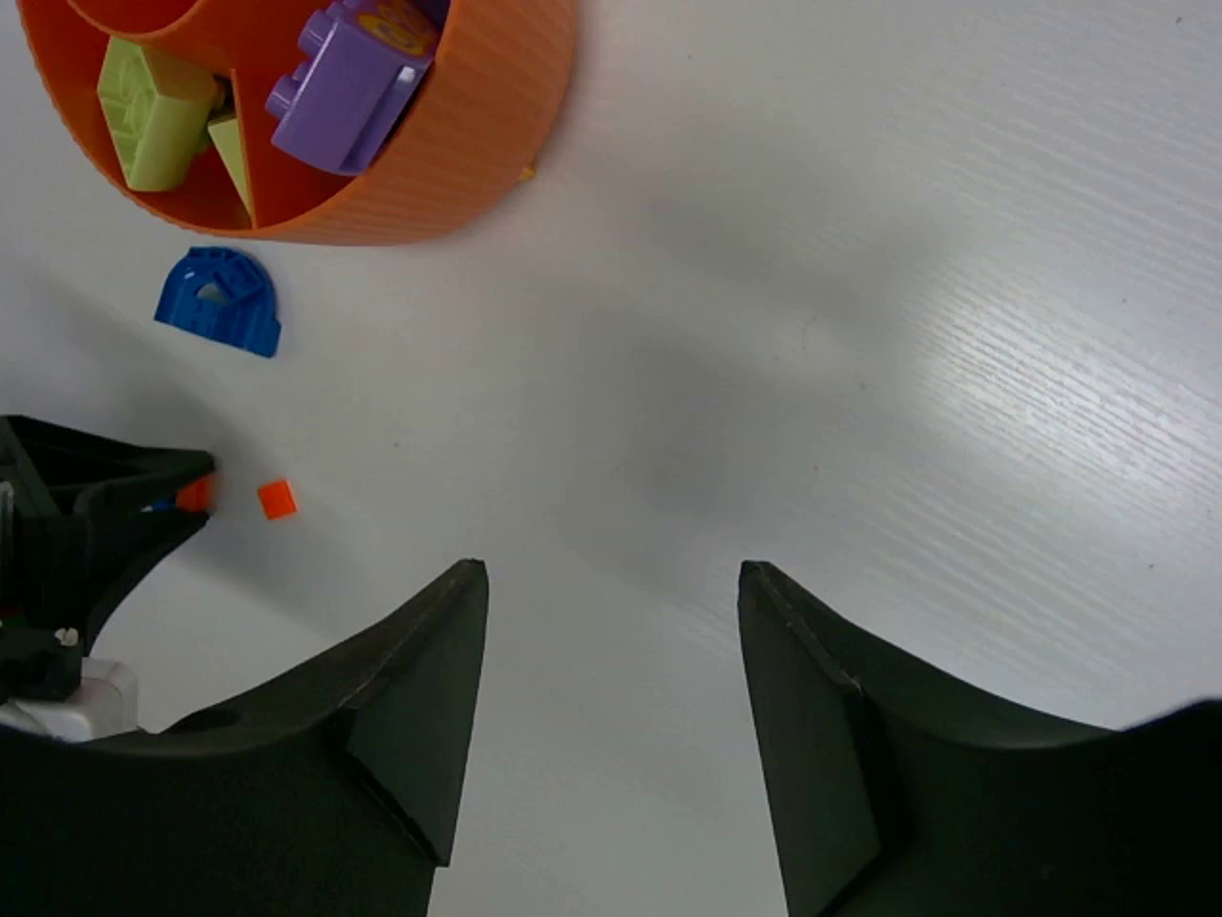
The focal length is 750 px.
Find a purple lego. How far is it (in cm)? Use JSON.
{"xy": [337, 109], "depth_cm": 16.5}
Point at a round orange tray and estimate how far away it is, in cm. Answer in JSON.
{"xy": [478, 125], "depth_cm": 20.8}
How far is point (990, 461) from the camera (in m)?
0.246
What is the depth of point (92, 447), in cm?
31.2
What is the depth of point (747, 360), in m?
0.264
